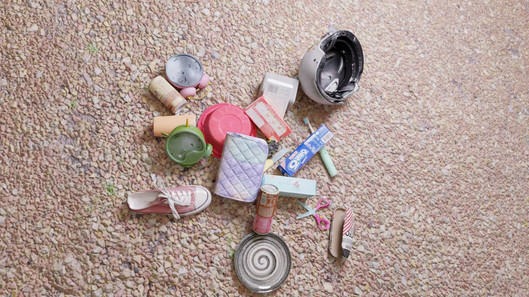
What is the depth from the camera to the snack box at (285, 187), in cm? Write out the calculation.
Edges: (261, 184), (316, 190)
Actual size parallel to the image plane ≈ 17.4 cm
Size in pixels = √((316 - 261)² + (190 - 184)²) = 55 px
Focal length ≈ 380 px
Distance from the camera = focal length × actual size / size in pixels = 380 × 17.4 / 55 = 120.2 cm
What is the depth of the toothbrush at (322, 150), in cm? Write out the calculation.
Edges: (306, 117), (335, 176)
Actual size parallel to the image plane ≈ 22.2 cm
Size in pixels = √((335 - 306)² + (176 - 117)²) = 66 px
Distance from the camera = focal length × actual size / size in pixels = 380 × 22.2 / 66 = 127.8 cm
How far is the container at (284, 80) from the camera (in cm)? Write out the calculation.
Edges: (259, 87), (296, 95)
Actual size parallel to the image plane ≈ 12.8 cm
Size in pixels = √((296 - 259)² + (95 - 87)²) = 38 px
Distance from the camera = focal length × actual size / size in pixels = 380 × 12.8 / 38 = 128.0 cm
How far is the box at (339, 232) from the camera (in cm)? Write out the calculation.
Edges: (343, 208), (339, 257)
Actual size parallel to the image plane ≈ 16.1 cm
Size in pixels = √((343 - 339)² + (257 - 208)²) = 49 px
Distance from the camera = focal length × actual size / size in pixels = 380 × 16.1 / 49 = 124.9 cm
